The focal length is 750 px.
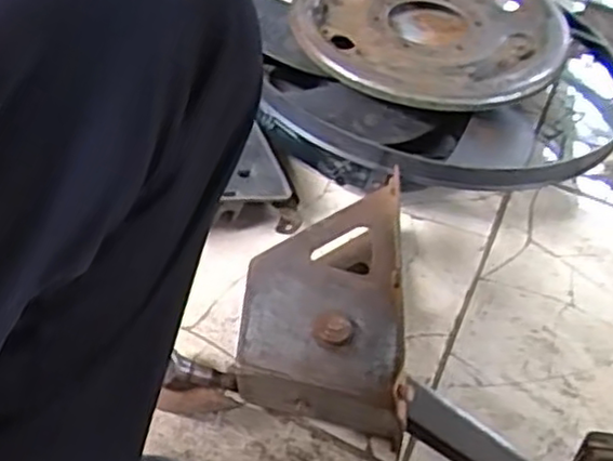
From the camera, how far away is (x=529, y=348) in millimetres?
690

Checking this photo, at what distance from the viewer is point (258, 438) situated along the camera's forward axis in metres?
0.63

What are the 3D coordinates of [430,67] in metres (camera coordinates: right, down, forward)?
(0.121, -0.159, 0.739)

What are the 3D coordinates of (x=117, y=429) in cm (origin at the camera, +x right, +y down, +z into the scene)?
(-10.1, 10.6, 39.7)

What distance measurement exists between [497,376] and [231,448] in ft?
0.79

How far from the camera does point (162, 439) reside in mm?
618

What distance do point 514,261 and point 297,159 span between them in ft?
0.77

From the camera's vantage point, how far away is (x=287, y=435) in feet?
2.07

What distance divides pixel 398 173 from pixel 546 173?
0.443 ft

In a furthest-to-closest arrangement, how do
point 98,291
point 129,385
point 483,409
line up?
point 483,409, point 129,385, point 98,291

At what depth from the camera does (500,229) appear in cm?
76.5

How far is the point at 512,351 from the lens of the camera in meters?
0.69

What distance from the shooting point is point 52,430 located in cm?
36.8

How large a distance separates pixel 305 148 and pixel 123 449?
403 mm

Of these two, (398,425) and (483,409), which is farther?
(483,409)

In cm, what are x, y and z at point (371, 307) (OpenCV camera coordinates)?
(5.3, 6.3, 62.2)

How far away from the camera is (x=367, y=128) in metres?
0.72

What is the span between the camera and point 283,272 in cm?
65.7

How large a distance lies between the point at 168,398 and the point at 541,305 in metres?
0.35

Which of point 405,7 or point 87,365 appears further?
point 405,7

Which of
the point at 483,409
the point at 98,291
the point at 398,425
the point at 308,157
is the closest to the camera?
the point at 98,291

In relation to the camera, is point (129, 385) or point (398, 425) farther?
point (398, 425)

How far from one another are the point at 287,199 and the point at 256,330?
0.499ft
